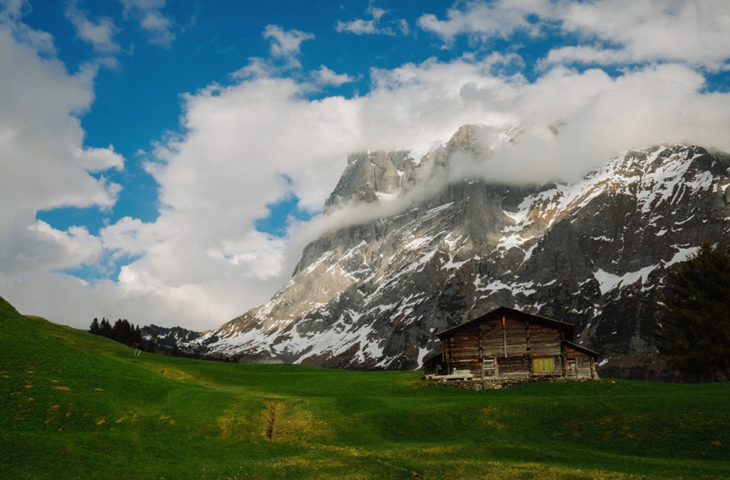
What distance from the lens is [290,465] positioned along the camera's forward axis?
28.5 meters

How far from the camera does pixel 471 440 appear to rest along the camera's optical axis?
35.8m

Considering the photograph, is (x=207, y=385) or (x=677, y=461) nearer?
(x=677, y=461)

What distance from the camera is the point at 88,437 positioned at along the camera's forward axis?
3325 cm

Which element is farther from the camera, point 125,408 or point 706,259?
point 706,259

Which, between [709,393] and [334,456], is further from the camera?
[709,393]

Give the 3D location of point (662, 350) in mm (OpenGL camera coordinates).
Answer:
(36580, -13595, -65000)

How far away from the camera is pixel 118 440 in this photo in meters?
33.9

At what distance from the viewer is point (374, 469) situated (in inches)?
1087

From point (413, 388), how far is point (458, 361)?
10.0 metres

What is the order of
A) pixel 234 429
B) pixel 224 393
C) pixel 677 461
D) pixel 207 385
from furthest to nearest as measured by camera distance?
1. pixel 207 385
2. pixel 224 393
3. pixel 234 429
4. pixel 677 461

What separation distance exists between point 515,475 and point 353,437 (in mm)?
14926

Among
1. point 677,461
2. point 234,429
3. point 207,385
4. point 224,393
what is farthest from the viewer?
point 207,385

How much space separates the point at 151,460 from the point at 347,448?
1175 centimetres

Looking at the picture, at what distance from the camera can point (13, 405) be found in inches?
1372

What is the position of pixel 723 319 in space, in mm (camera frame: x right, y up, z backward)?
(40094, -8886, -59156)

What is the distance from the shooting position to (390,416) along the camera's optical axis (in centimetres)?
4156

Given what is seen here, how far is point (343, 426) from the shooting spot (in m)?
39.7

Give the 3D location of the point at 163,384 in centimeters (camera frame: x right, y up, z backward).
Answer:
(-1870, -1347, -4919)

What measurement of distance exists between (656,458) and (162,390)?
1525 inches

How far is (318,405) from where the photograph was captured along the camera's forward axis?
150 ft

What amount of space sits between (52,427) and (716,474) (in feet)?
123

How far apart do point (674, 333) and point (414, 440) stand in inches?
1665
